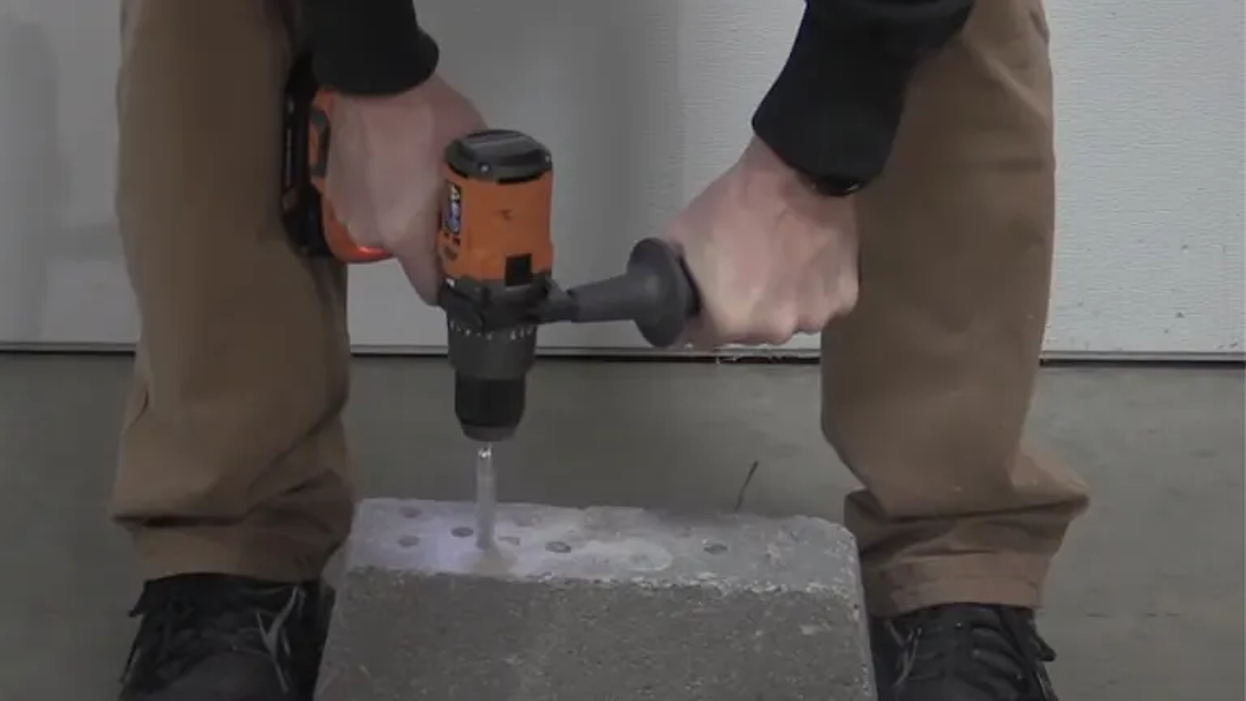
what is distance of the cordless drill to the camera
It's roughly 5.3 feet from the lens.

Find the distance between the spot at (920,180) and the camera.
That's 6.1 feet.

Checking: how far is the drill bit from my camera right now?
Around 5.7 feet.

The spot at (2,2) and the spot at (253,99): which is further from the camera?
The spot at (2,2) is further.

The cordless drill near (487,257) to the drill bit near (485,497), how far?
roughly 0.6 feet

Estimate the distance from the camera to the spot at (633,60).
Depth: 8.3 feet.

Length of the straight line joining the spot at (633,60) and the spot at (2,2)?
About 2.0 feet.

